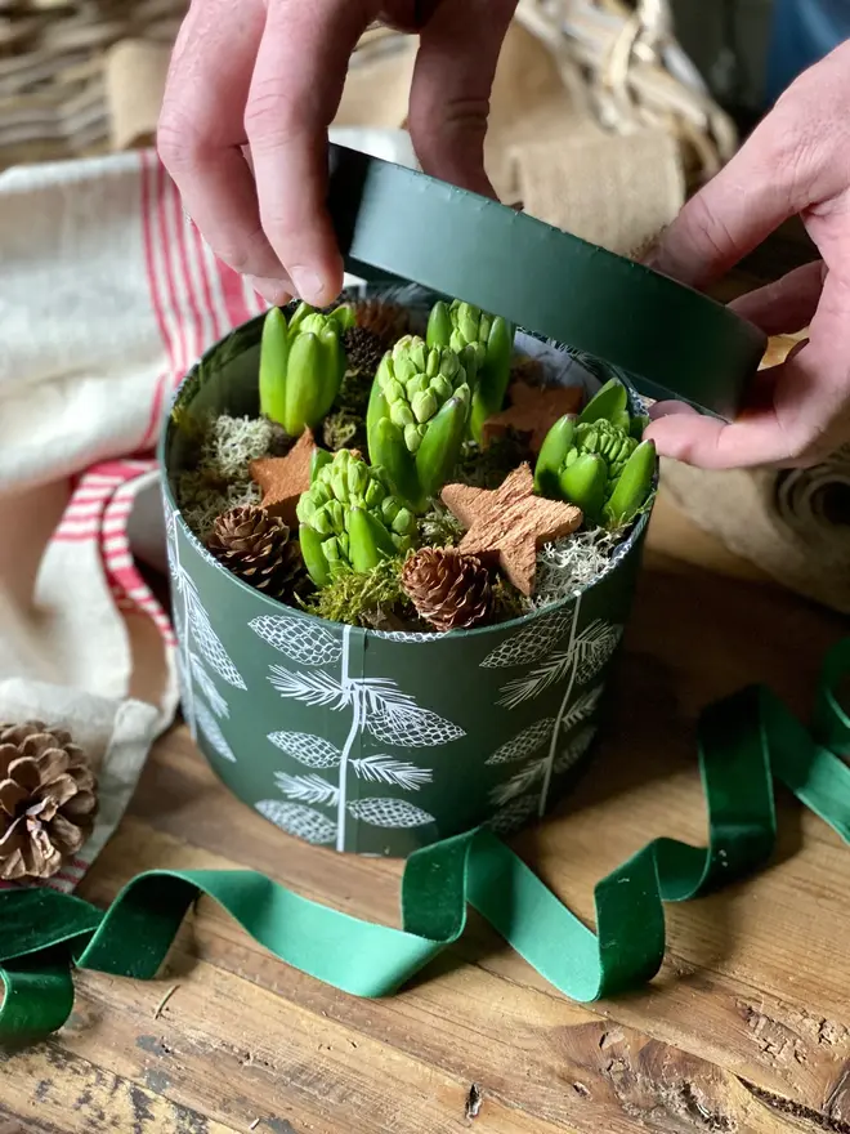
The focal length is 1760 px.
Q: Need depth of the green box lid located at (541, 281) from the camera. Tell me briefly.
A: The distance from the camera to the green box lid located at (541, 281) is 672 mm.
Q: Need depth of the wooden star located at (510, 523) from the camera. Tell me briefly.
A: The distance from the camera to the wooden star located at (510, 523) is 756 mm.
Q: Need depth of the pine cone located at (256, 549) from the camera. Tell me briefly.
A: The distance from the camera to the pine cone located at (256, 549) is 751 mm.
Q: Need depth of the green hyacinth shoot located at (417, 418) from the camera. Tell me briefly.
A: The distance from the camera to the green hyacinth shoot located at (417, 418) is 761 mm.
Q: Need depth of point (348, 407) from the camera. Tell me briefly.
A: The distance from the camera to point (348, 407) is 836 mm.
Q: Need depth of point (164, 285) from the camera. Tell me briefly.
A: The distance from the camera to point (164, 285) is 999 mm.
